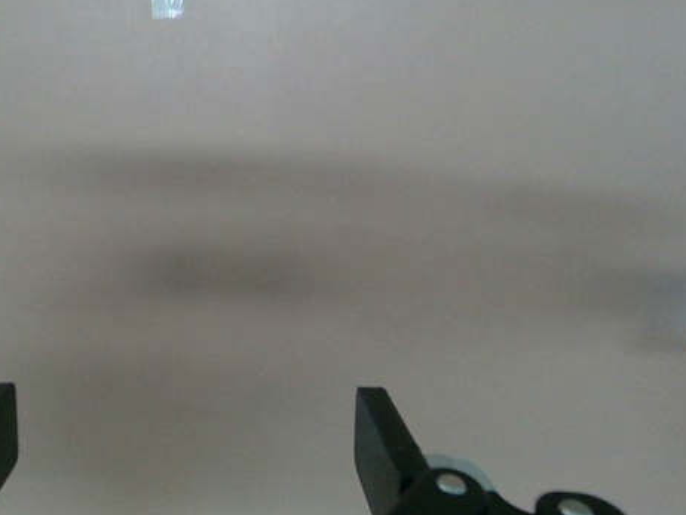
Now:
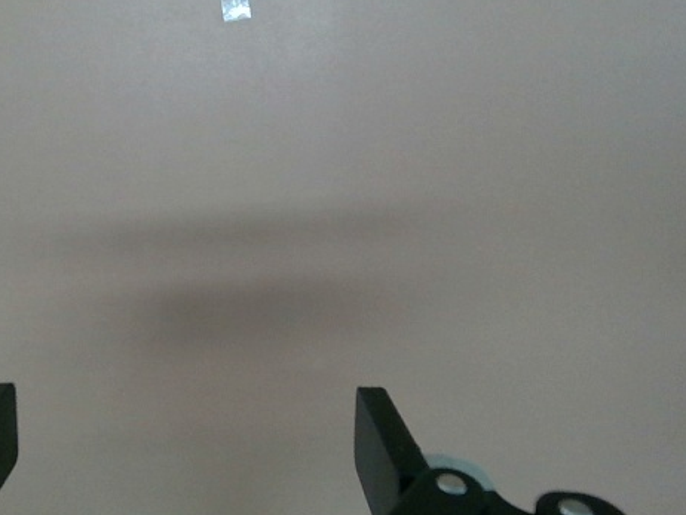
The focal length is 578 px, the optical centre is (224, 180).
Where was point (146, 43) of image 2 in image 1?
[59, 29]
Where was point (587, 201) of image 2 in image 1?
[525, 260]
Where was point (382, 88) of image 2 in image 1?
[322, 113]
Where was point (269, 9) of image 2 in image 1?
[205, 8]
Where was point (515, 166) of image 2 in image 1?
[455, 216]
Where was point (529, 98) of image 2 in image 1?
[480, 144]
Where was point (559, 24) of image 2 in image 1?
[524, 67]
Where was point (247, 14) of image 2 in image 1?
[179, 9]
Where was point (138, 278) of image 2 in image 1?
[30, 289]
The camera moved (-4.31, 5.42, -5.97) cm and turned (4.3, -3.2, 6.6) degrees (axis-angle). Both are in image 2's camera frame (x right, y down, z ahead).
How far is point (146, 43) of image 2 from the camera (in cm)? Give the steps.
In image 1: (59, 29)
Lens distortion: small
Corrected for the turn = (59, 29) rotated by (-4.3, 3.2, -6.6) degrees = (82, 94)
Shift in x = 82 - 146 = -64 px
Pixels from centre = 82 - 224 = -142 px
Depth = (focal length * move right - pixels from centre * move ahead) / shift = (578 * (-4.31) - (-142) * (-5.97)) / (-64) = (-2491.18 - 847.74) / (-64) = -3338.92 / (-64) = 52.2 cm
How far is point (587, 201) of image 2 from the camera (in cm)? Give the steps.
In image 1: (525, 260)
Lens distortion: small
Corrected for the turn = (525, 260) rotated by (-4.3, 3.2, -6.6) degrees = (581, 269)
Shift in y = 269 - 201 = 68 px
Pixels from centre = 269 - 180 = 89 px
Depth = (focal length * move down - pixels from centre * move ahead) / shift = (578 * 5.42 - 89 * (-5.97)) / 68 = (3132.76 - (-531.33)) / 68 = 3664.09 / 68 = 53.9 cm
